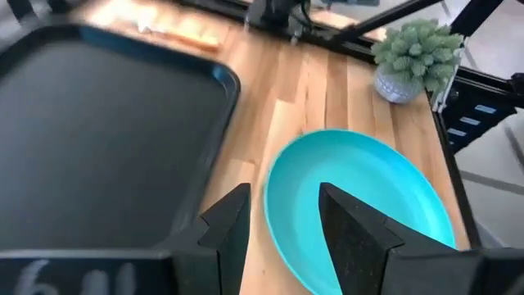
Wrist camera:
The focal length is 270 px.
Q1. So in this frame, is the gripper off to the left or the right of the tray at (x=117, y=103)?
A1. right

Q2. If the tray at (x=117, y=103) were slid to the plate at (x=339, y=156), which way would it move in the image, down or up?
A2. down

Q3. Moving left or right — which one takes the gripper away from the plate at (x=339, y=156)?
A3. left

